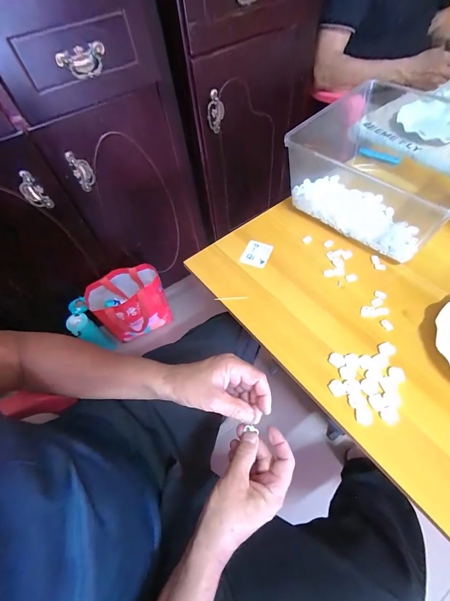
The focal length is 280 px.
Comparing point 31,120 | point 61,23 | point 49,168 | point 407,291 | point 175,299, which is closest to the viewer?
point 407,291

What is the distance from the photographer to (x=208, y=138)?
0.822 meters

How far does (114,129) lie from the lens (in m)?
0.662

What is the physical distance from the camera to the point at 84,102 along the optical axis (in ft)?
1.980

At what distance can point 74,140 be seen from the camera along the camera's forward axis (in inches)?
25.14

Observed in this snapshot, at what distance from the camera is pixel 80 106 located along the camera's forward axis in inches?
23.85

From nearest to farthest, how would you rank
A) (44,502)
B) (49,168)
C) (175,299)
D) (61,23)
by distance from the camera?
(44,502) < (61,23) < (49,168) < (175,299)

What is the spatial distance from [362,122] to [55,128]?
74.7 centimetres

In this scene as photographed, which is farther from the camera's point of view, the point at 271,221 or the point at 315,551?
the point at 271,221

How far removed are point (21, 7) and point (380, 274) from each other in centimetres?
71.2

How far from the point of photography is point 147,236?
2.966ft

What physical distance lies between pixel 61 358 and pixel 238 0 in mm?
770

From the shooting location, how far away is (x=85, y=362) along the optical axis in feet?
1.177

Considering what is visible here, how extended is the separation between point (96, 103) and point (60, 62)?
0.270 ft

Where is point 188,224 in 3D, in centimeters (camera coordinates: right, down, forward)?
(-12.5, -26.3, 101.9)

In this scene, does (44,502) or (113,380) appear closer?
(44,502)

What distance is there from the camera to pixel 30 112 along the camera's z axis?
0.576 meters

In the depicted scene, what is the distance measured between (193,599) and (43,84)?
2.618 feet

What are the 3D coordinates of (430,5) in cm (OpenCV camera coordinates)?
(64.9, -91.6, 90.5)

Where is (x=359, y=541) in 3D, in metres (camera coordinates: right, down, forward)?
(0.179, 0.320, 0.330)

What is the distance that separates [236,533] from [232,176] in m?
0.921

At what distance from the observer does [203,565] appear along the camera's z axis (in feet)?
0.815

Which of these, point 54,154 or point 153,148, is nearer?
point 54,154
